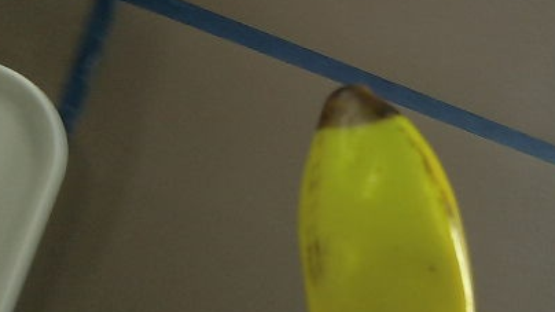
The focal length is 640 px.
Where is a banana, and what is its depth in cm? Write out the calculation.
Position in the image: (383, 249)
Edge pixels: (301, 255), (464, 235)
Size in pixels = sqrt((464 - 301)**2 + (255 - 235)**2) = 164 px
Actual size ~ 3.3 cm
Depth = focal length * actual size / size in pixels = 640 * 3.3 / 164 = 12.9 cm
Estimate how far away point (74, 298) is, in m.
0.28
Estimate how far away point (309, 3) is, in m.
0.33
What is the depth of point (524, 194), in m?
0.37
